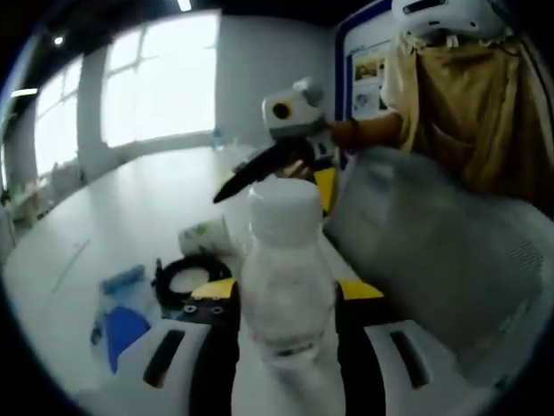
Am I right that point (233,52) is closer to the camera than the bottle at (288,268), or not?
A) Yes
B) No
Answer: B
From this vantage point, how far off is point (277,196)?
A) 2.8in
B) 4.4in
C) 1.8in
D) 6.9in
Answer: A
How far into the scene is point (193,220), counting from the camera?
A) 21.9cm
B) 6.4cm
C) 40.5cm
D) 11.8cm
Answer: C
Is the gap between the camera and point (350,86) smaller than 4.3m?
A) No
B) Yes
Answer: B
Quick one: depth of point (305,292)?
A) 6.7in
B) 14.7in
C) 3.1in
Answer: C
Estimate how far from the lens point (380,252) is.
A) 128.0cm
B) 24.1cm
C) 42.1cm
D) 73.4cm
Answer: B
